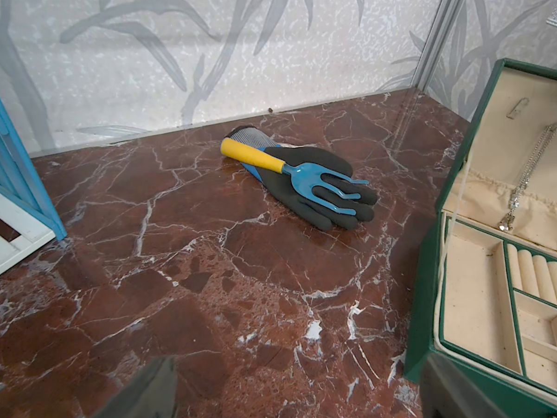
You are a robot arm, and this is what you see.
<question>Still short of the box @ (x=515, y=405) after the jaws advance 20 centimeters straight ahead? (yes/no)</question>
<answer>no</answer>
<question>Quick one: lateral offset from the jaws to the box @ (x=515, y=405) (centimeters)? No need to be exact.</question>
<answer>right: 17 centimeters</answer>
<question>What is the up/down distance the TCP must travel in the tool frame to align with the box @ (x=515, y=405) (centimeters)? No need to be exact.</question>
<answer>down: 16 centimeters</answer>
